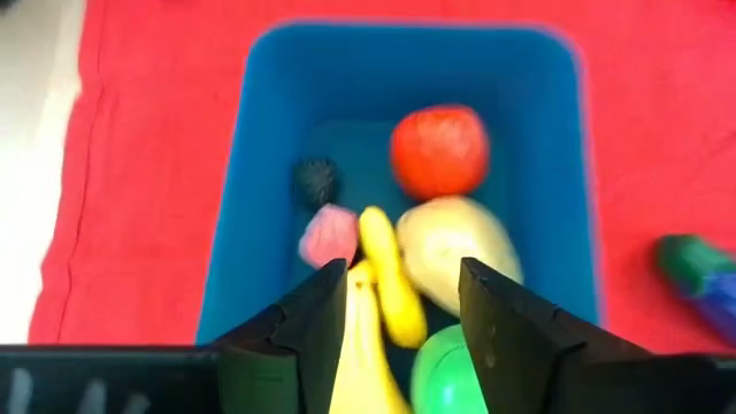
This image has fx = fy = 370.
The toy at (441, 144) is at a depth of 157 mm.
From the image, the width of the toy at (441, 144) is estimated at 44 mm.
